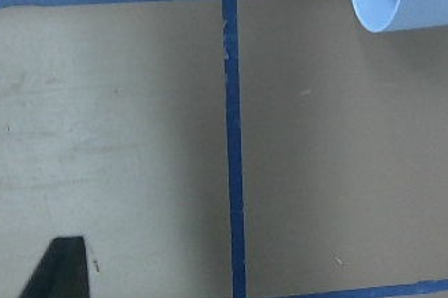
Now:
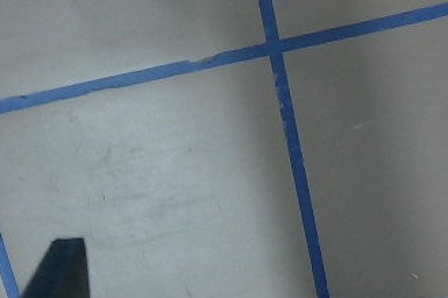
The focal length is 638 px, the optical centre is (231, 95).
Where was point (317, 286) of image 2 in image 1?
[234, 259]
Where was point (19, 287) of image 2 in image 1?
out of view
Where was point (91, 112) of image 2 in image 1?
[9, 30]
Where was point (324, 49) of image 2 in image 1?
[283, 1]
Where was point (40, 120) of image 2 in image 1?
out of view
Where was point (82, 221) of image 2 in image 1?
out of view
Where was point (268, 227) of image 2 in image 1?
[191, 189]
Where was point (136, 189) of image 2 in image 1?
[49, 126]
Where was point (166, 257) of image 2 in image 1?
[72, 207]
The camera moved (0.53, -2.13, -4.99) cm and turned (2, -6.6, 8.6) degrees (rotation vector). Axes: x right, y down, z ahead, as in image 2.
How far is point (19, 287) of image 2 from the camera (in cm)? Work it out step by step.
Same point in image 1: out of view, so can't triangulate
Depth by eye ≈ 49.7 cm
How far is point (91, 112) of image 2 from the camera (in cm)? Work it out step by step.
Same point in image 1: (9, 30)
Lens distortion: small
With the camera's turn undone = (9, 30) rotated by (-2, 6.6, -8.6) degrees = (83, 81)
Shift in y = 81 - 112 = -31 px
Pixels from centre = 81 - 95 = -14 px
Depth = (focal length · move down - pixels from centre · move ahead) / shift = (638 · (-2.13) - (-14) · (-4.99)) / (-31) = (-1358.94 - 69.86) / (-31) = -1428.8 / (-31) = 46.1 cm
